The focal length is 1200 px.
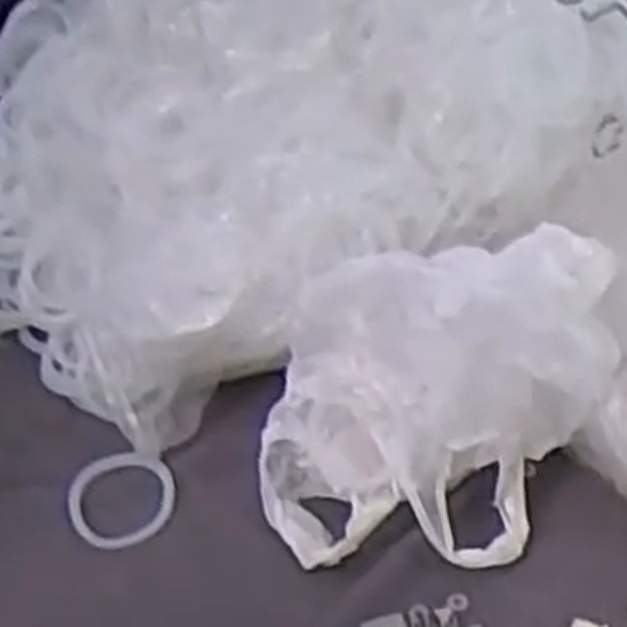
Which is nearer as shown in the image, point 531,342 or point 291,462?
point 531,342

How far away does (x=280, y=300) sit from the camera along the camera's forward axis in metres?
0.61

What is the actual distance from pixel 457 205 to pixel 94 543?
9.90 inches

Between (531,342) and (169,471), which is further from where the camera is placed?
(169,471)

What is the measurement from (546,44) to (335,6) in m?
0.11

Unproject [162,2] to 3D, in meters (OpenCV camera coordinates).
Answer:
(-0.081, -0.169, 0.695)

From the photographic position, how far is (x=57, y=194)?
0.68 m

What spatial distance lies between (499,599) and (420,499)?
0.198ft

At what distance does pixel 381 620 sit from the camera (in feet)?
1.78

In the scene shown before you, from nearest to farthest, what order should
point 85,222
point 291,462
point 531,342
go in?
point 531,342, point 291,462, point 85,222

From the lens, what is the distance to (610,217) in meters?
0.64

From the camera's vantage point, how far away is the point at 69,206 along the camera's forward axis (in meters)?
0.67

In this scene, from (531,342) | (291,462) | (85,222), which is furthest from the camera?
(85,222)

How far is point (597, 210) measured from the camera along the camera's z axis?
63.6cm

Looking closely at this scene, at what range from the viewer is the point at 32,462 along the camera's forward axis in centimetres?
63.4

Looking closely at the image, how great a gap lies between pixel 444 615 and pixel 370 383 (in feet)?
0.37

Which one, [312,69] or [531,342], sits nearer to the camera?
[531,342]

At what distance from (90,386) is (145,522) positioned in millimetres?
92

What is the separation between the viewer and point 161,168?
67.4 centimetres

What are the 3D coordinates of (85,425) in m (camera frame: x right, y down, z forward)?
(-0.120, 0.060, 0.654)

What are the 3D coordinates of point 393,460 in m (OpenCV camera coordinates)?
(0.038, 0.070, 0.564)

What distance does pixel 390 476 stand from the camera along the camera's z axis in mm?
562

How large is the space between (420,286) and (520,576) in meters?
0.15
